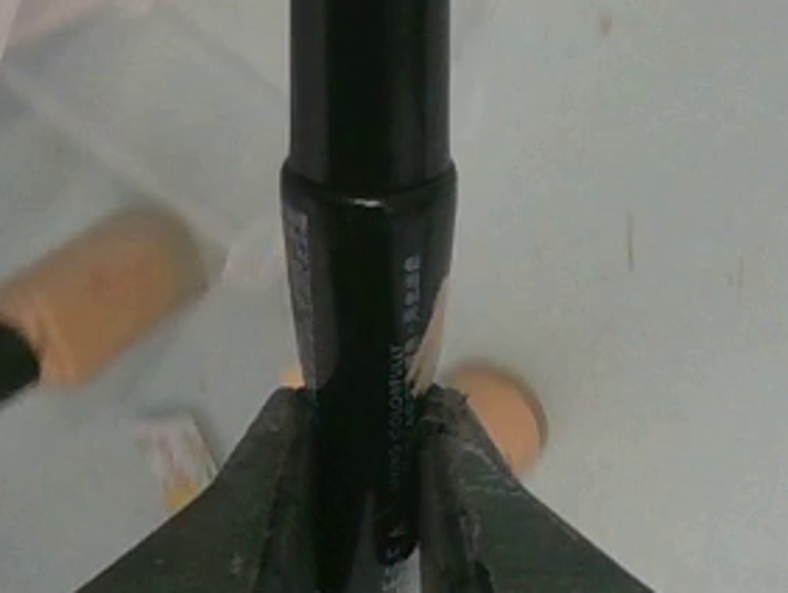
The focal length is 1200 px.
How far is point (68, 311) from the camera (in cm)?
35.3
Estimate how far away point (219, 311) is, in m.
0.405
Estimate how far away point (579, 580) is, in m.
0.086
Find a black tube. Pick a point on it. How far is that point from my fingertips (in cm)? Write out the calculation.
Where the fingertips would meet: at (370, 408), depth ≈ 14.9 cm
Black tube: at (364, 183), depth ≈ 12.1 cm
Forward = object depth − fingertip depth = 12.1 − 14.9 = -2.8 cm
Right of the fingertips ≈ 0.0 cm
Down from the fingertips ≈ -2.6 cm
Distance = √(forward² + right² + down²) = √((-2.8)² + 0.0² + (-2.6)²) = 3.8 cm
